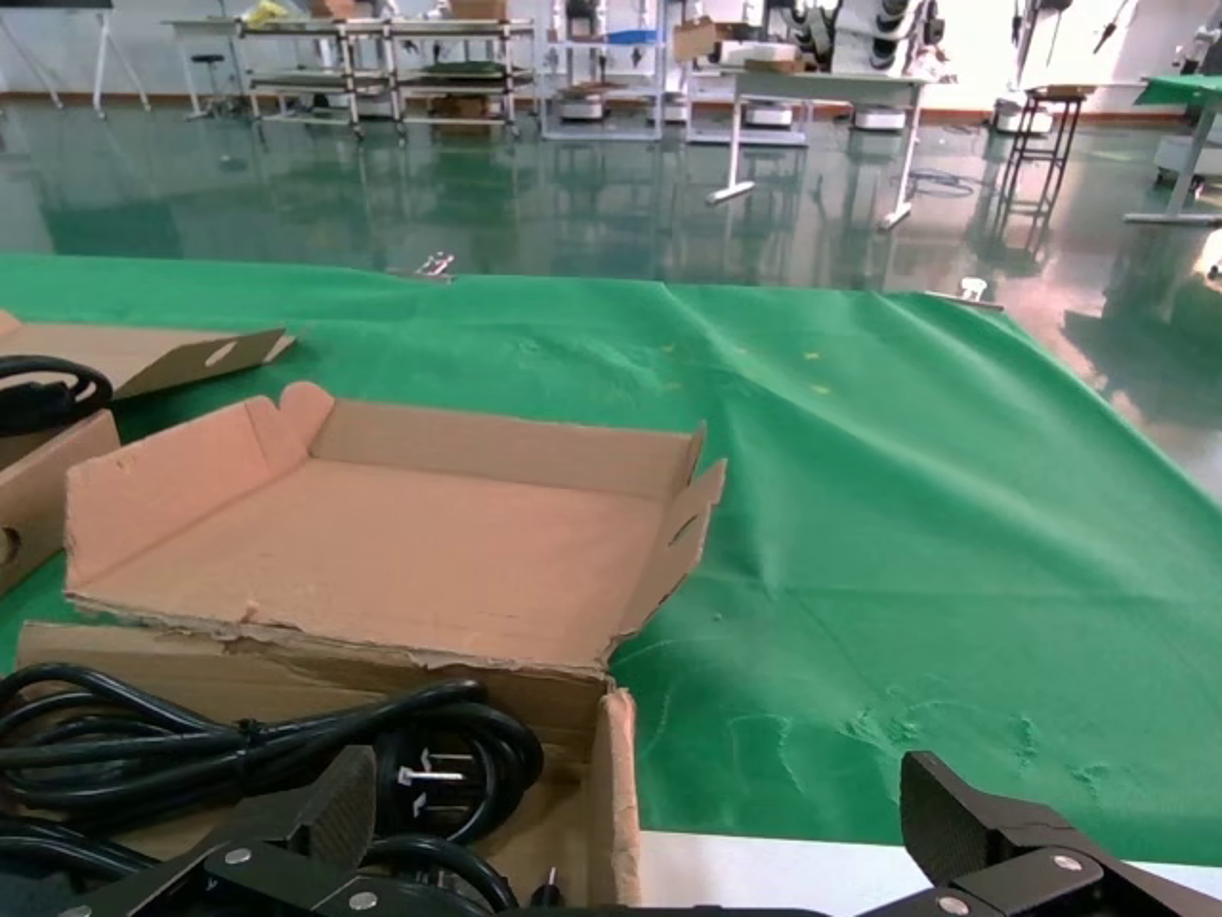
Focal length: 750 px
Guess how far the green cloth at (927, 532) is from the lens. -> Around 39.0 cm
